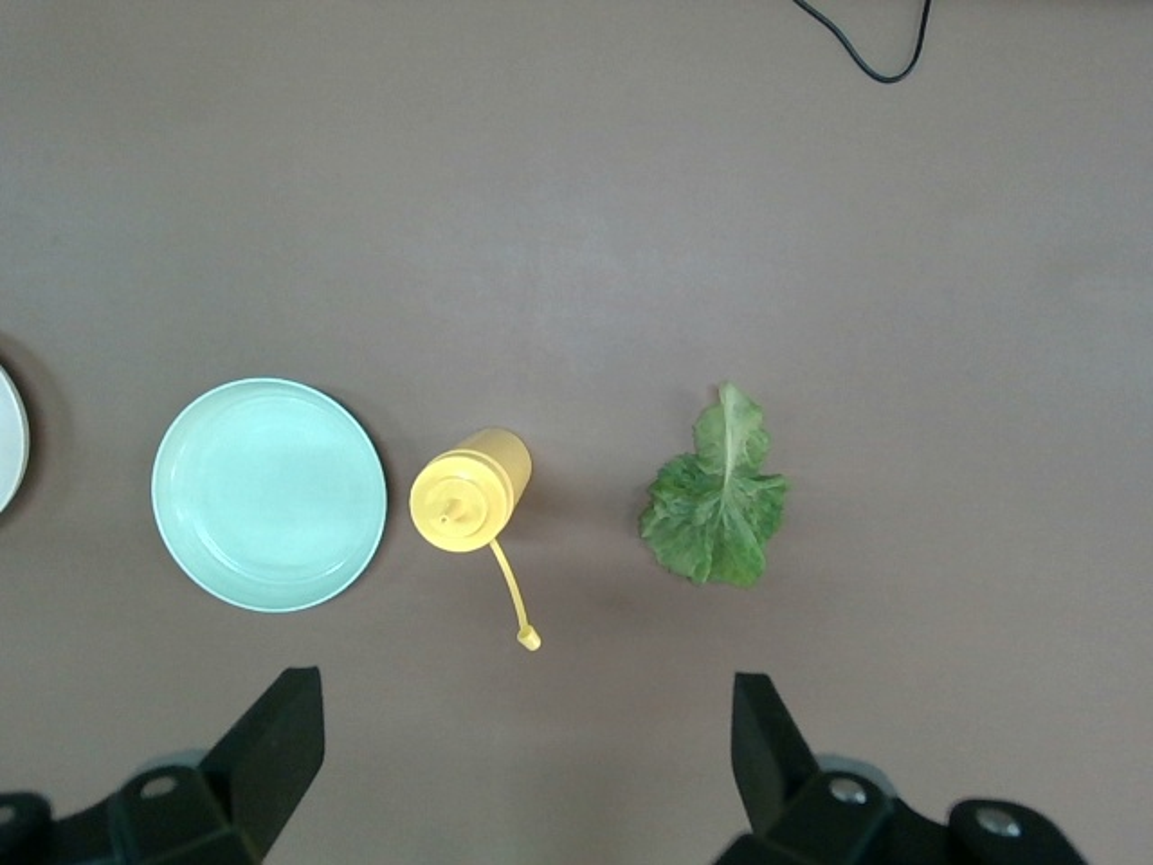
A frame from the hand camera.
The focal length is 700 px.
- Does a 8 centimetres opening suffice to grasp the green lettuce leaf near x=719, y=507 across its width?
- no
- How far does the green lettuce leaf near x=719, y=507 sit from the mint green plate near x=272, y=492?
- 38.0 centimetres
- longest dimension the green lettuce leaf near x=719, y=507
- 15.7 centimetres
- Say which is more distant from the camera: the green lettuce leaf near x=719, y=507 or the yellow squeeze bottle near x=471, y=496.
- the green lettuce leaf
